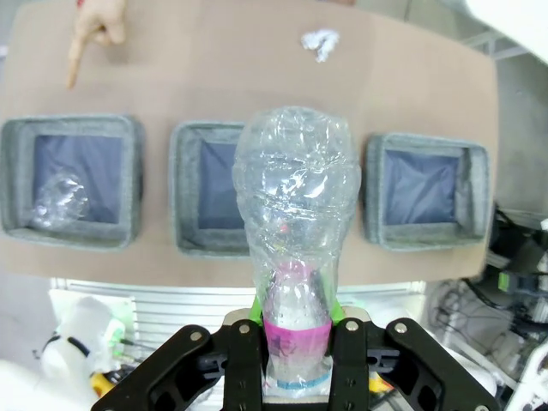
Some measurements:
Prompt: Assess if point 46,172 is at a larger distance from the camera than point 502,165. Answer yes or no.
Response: No.

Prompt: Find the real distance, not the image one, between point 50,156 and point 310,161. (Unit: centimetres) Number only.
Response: 59.5

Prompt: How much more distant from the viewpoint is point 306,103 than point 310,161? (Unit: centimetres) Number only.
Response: 46.5

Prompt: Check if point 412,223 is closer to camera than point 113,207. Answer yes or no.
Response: No.

